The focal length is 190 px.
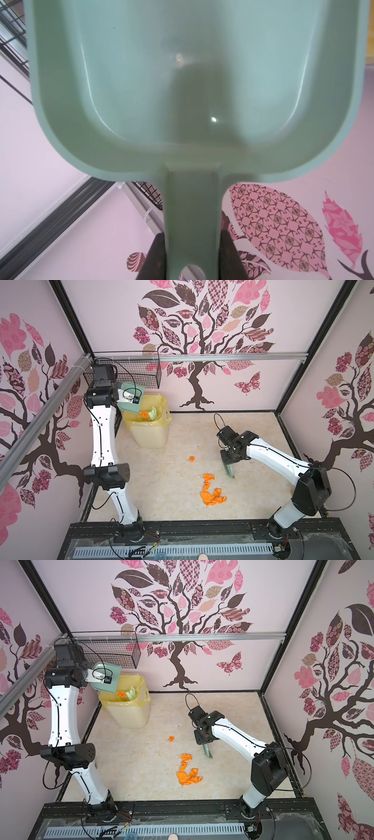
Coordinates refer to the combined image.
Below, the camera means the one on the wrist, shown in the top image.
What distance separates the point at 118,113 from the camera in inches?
4.37

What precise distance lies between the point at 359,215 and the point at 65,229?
1.569ft

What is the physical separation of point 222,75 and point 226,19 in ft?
0.090

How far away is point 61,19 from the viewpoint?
9.4cm

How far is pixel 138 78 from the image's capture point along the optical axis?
0.359ft

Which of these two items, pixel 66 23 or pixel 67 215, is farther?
pixel 67 215

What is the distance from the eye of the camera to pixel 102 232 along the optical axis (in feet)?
1.105

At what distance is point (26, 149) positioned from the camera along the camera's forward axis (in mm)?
299

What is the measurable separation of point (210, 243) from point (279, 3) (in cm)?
11.7

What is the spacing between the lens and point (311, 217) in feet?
0.847

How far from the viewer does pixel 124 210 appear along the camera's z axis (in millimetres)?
347

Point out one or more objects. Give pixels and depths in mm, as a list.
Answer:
- teal dustpan [194,66]: 109 mm

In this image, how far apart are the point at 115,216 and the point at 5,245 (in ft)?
0.643

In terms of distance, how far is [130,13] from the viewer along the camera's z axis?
102 mm

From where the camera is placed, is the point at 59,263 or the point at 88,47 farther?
the point at 59,263

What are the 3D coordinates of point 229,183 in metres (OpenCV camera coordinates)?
(0.018, 0.017, 0.076)

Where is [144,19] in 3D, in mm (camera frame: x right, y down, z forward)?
(-24, -63, 103)
